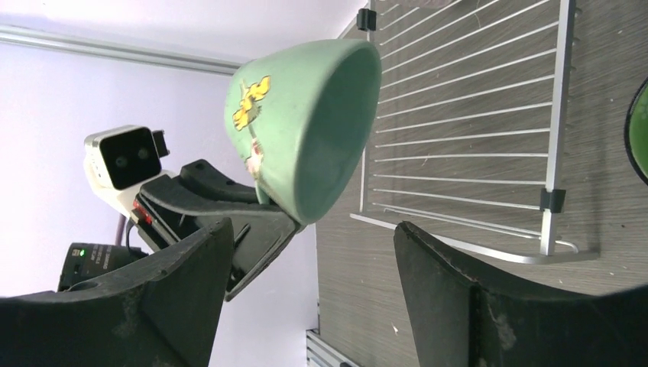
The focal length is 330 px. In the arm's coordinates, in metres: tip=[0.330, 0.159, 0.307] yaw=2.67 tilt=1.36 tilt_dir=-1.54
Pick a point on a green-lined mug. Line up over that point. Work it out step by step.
Green-lined mug: at (302, 93)
Spot straight below the gripper: (643, 231)
Gap right in the picture ~ 0.021 m, after correcting for the viewing angle (in raw pixels, the point is left of the landing spot)
Gap up in the picture ~ 0.053 m
Picture right, in the arm's axes = (cos(yaw), sin(yaw)) = (cos(2.67), sin(2.67)) = (-0.891, 0.454)
Picture up, in the arm's axes = (-sin(yaw), cos(yaw)) = (-0.454, -0.891)
Move = gap right * picture right + gap up * picture up = 0.021 * (-0.891, 0.454) + 0.053 * (-0.454, -0.891) = (-0.043, -0.038) m
New position = tip + move = (0.330, 0.159) + (-0.043, -0.038) = (0.287, 0.121) m
Distance to move = sqrt((-0.043)**2 + (-0.038)**2) = 0.057 m
Lined up before the move (within 0.02 m)? 0.057 >= 0.02, so no
